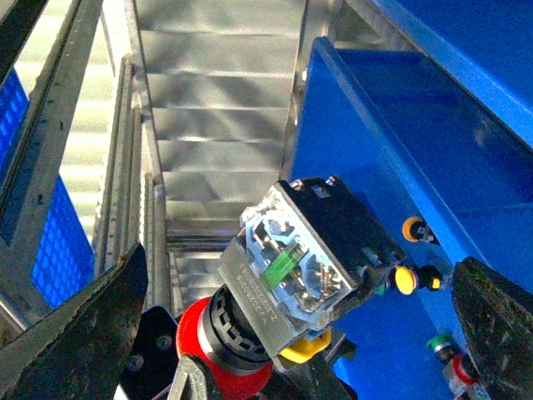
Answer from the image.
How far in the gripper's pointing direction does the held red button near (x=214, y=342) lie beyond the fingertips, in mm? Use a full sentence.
Counting only the direction the gripper points, the held red button near (x=214, y=342) is ahead of the jaw tips by 42 millimetres.
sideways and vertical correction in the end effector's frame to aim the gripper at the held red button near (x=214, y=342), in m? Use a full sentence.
To center the held red button near (x=214, y=342) on the tool axis, the gripper moves 0.034 metres to the left and 0.087 metres down.
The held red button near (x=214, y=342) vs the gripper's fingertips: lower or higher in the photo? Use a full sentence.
In the photo, the held red button near (x=214, y=342) appears lower than the gripper's fingertips.
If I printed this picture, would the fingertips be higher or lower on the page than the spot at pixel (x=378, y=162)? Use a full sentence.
The fingertips are lower in the picture.
